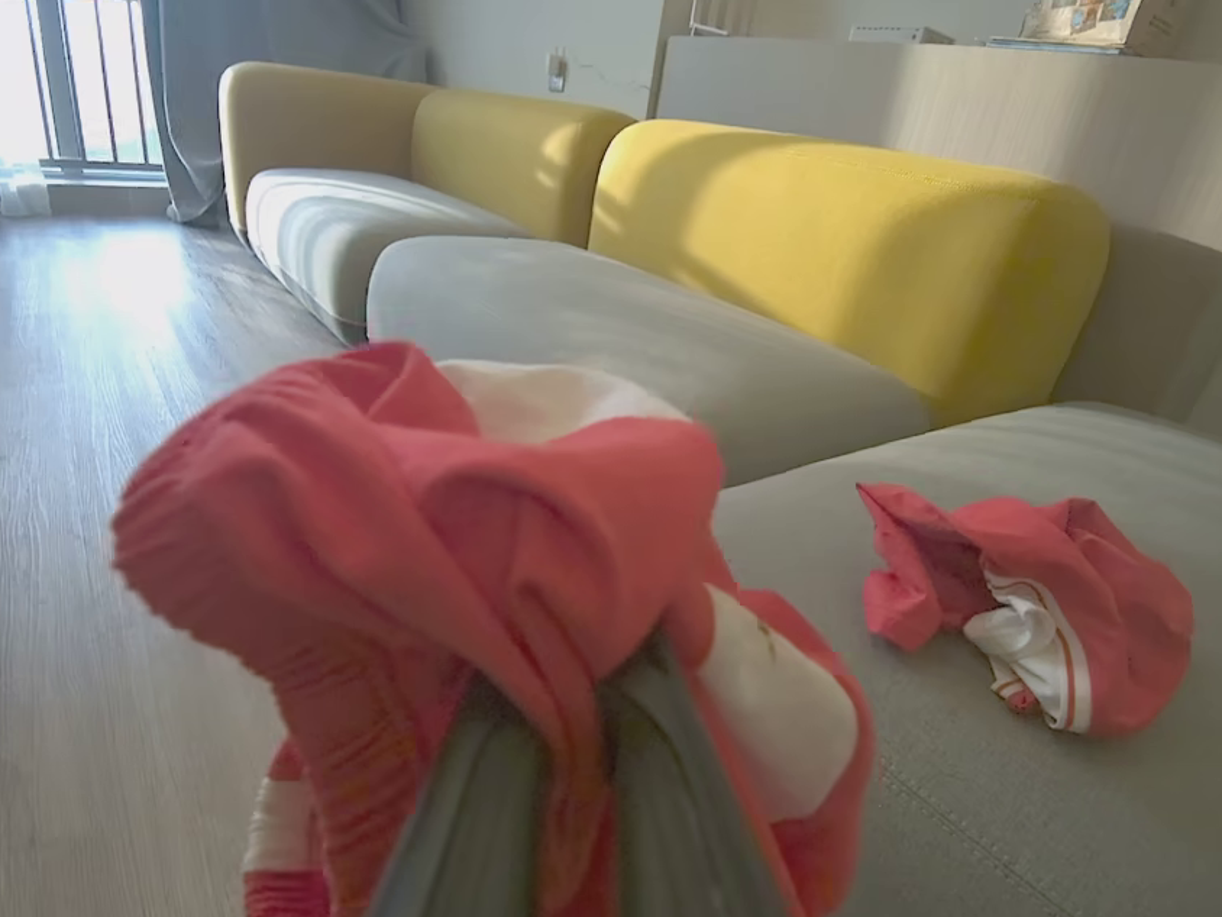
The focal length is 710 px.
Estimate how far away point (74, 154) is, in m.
2.942
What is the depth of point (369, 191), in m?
2.006
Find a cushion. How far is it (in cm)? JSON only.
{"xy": [494, 300], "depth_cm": 122.4}
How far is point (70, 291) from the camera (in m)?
2.015
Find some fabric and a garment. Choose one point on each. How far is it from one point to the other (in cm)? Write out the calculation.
Fabric: pixel (912, 257), depth ≈ 113.4 cm
Garment: pixel (1009, 571), depth ≈ 43.8 cm
Offset in the image plane ≈ 48.5 cm
Depth offset = 113.4 - 43.8 = 69.6 cm
Straight-line distance = √(offset in the image plane² + depth offset²) = √(48.5² + 69.6²) = 84.8 cm
